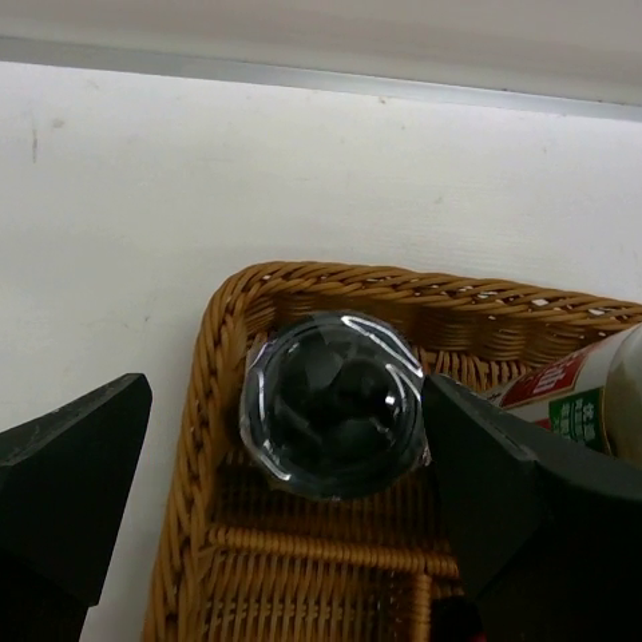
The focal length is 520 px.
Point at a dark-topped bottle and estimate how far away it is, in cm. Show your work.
Position in the image: (335, 404)
Opposite edges: (325, 311), (338, 501)
Span in pixels = sqrt((338 - 325)**2 + (501 - 311)**2) = 190 px
Actual span ~ 6.1 cm
Depth = focal length * actual span / span in pixels = 520 * 6.1 / 190 = 16.7 cm
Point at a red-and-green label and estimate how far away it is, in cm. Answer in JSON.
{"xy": [577, 417], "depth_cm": 14.2}
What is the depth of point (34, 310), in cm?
28.8
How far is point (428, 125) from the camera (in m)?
0.356
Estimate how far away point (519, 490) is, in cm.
8.4
